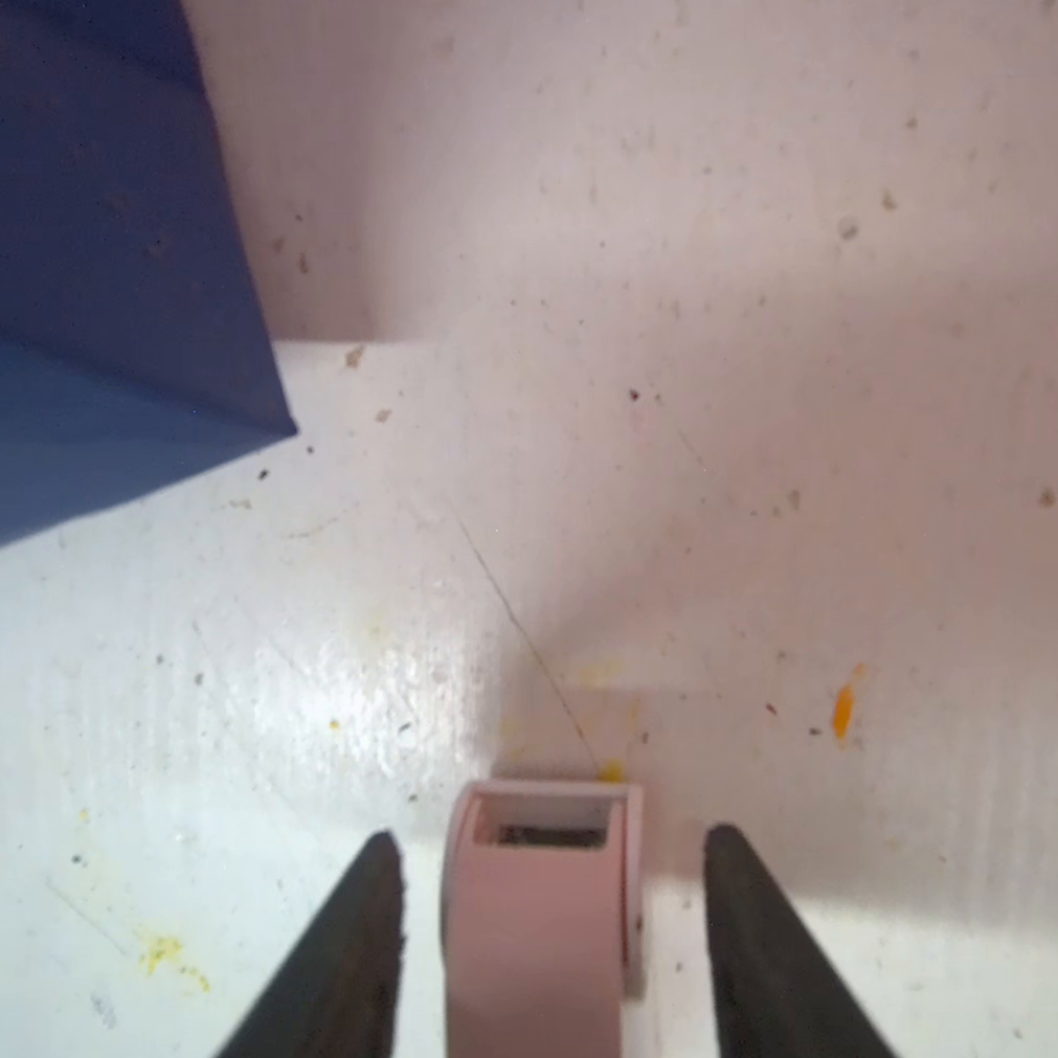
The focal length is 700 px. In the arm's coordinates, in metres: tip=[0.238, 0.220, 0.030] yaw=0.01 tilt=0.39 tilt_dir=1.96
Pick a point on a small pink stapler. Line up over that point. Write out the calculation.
Small pink stapler: at (535, 927)
Going straight down, the gripper lands at: (565, 867)
Offset right in the image ~ -0.002 m
Offset up in the image ~ -0.001 m
Image right, in the arm's axes = (cos(yaw), sin(yaw)) = (cos(0.01), sin(0.01)) = (1.000, 0.010)
Image up, in the arm's axes = (-sin(yaw), cos(yaw)) = (-0.010, 1.000)
Move = offset right * image right + offset up * image up = -0.002 * (1.000, 0.010) + (-0.001) * (-0.010, 1.000) = (-0.002, -0.001) m
Goal = tip + move = (0.238, 0.220) + (-0.002, -0.001) = (0.236, 0.219) m
Length of the move = sqrt((-0.002)**2 + (-0.001)**2) = 0.002 m
Lined up before moving (within 0.02 m)? 0.002 < 0.02, so yes
